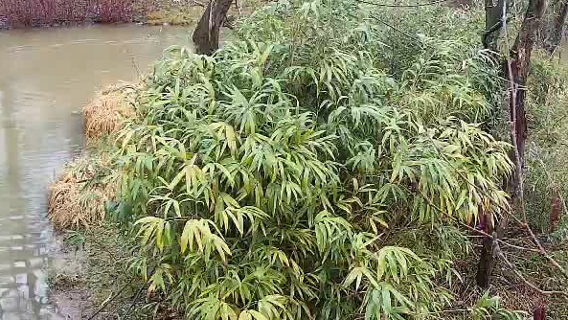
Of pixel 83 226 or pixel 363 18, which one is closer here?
pixel 363 18

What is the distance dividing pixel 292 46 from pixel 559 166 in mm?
2857

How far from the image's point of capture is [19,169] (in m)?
10.3

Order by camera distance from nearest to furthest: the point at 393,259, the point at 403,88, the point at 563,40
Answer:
the point at 393,259, the point at 403,88, the point at 563,40

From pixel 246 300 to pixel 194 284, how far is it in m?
0.31

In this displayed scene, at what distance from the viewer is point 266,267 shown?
5700mm

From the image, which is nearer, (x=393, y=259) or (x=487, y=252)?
(x=393, y=259)

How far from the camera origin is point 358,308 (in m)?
5.95

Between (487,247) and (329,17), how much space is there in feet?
6.71

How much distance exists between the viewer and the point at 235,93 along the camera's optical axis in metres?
5.97

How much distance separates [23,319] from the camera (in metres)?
7.43

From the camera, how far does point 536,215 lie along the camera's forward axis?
25.7ft

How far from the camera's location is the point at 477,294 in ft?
23.1

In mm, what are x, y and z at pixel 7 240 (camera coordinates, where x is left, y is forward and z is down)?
(2379, 8637, 700)

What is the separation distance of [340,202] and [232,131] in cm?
78

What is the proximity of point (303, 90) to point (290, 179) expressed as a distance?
3.02ft

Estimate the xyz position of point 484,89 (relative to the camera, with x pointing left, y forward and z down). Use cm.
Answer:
(-156, 742, -55)

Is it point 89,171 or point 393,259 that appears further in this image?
point 89,171

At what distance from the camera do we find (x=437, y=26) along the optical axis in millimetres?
8154

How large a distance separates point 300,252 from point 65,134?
5.98 metres

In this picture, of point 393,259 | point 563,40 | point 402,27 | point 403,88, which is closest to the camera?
point 393,259

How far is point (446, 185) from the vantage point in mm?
5907

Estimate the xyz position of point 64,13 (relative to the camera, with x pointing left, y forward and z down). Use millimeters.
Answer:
(3730, 17002, -2501)
